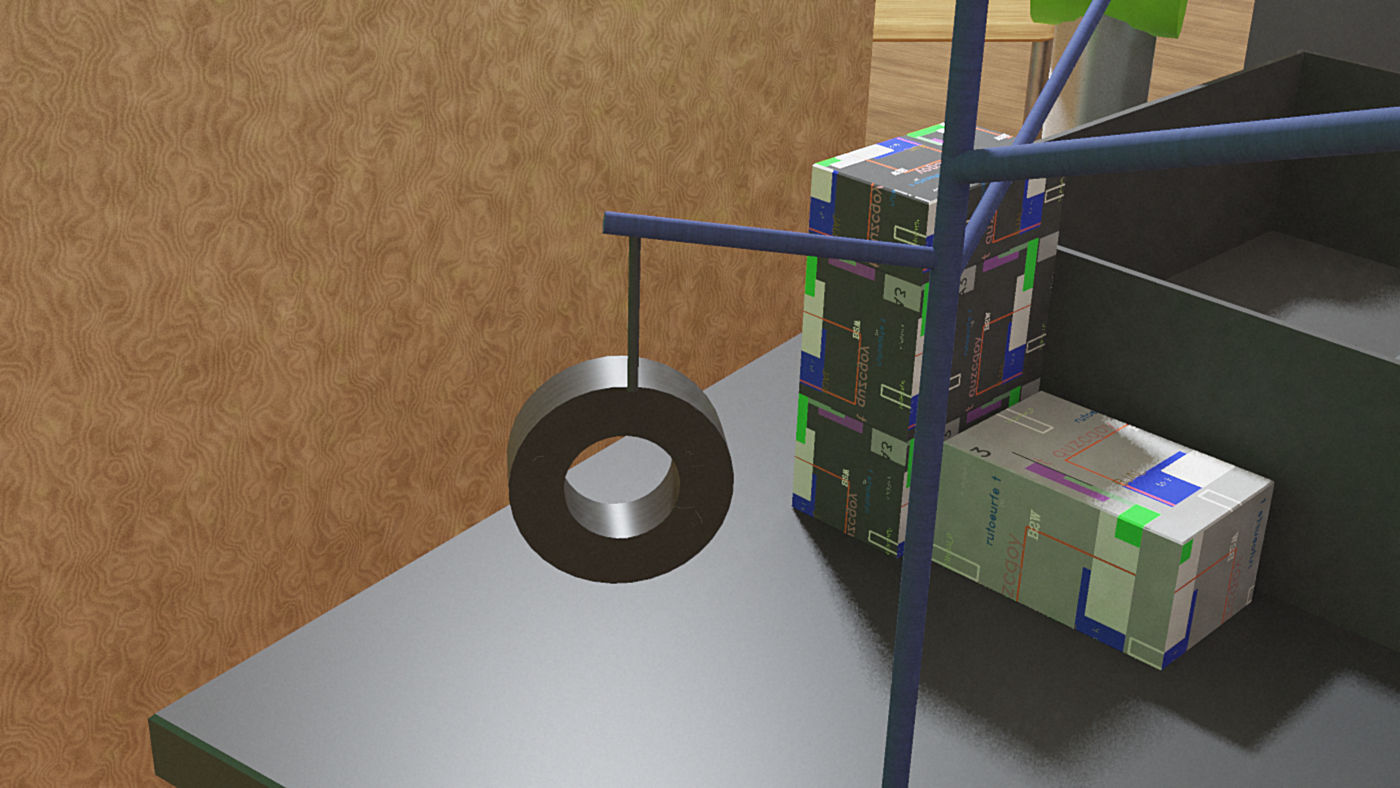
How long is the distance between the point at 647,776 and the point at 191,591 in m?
0.448

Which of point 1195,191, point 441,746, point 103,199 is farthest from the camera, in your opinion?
point 1195,191

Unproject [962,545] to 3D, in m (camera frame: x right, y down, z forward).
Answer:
(0.112, 0.065, 0.761)

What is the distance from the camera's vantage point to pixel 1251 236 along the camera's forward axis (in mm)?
1133

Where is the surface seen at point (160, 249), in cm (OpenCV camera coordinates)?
(-27.5, -7.4, 91.3)

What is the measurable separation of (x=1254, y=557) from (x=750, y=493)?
0.225 meters

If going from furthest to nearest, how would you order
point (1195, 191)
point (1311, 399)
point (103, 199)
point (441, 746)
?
point (1195, 191)
point (103, 199)
point (1311, 399)
point (441, 746)

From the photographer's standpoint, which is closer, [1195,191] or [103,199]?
[103,199]

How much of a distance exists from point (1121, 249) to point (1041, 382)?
0.233 meters

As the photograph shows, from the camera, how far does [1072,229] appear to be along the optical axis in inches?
38.29

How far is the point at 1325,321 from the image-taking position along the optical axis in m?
1.020

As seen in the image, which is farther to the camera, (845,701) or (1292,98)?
(1292,98)

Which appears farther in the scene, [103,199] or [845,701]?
[103,199]

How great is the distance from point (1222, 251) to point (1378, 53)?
1.507 feet

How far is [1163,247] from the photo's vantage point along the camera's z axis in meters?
1.054

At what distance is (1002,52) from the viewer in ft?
12.573

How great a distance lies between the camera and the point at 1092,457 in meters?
0.742

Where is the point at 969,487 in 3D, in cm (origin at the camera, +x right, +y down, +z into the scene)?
(11.3, 3.9, 74.8)

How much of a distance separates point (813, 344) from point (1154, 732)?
0.218 m

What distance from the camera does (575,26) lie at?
1.137 metres

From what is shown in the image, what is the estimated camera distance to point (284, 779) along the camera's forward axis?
24.86 inches

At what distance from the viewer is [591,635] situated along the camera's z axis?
718mm

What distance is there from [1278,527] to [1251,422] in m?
0.046
